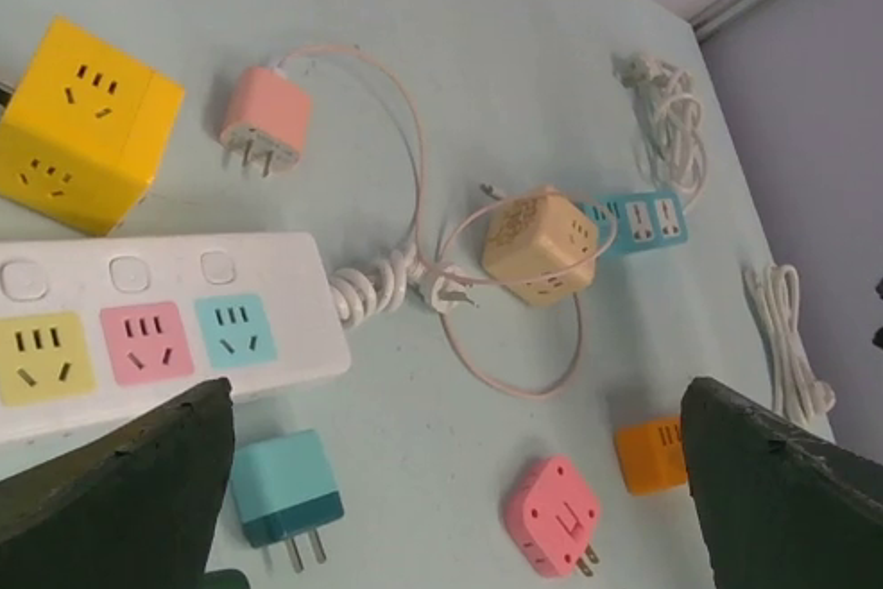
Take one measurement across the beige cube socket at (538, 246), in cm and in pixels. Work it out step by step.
Real span ≈ 7.6 cm
Edges: (501, 211), (582, 287)
Span in pixels = √((582 - 501)² + (287 - 211)²) = 111 px
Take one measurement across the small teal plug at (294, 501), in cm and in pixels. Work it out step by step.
Real span ≈ 4.4 cm
Edges: (240, 519), (335, 489)
Span in pixels = √((335 - 240)² + (519 - 489)²) = 100 px
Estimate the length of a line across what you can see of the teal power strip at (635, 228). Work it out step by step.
Real span ≈ 5.0 cm
Edges: (629, 193), (639, 251)
Span in pixels = √((639 - 629)² + (251 - 193)²) = 59 px
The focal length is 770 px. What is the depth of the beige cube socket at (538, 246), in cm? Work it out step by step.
Depth = focal length · real span / span in pixels = 770 · 7.6 / 111 = 52.7 cm
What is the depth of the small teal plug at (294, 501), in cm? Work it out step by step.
Depth = focal length · real span / span in pixels = 770 · 4.4 / 100 = 33.9 cm
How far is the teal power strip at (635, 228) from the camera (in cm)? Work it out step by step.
Depth = focal length · real span / span in pixels = 770 · 5.0 / 59 = 65.3 cm
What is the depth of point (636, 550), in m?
0.539
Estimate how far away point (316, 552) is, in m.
0.372
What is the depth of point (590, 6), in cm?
80.9
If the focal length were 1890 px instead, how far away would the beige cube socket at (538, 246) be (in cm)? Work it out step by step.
Depth = focal length · real span / span in pixels = 1890 · 7.6 / 111 = 129.4 cm
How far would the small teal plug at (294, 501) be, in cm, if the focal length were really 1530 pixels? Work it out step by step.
Depth = focal length · real span / span in pixels = 1530 · 4.4 / 100 = 67.3 cm
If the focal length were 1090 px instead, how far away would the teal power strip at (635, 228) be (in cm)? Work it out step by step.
Depth = focal length · real span / span in pixels = 1090 · 5.0 / 59 = 92.4 cm
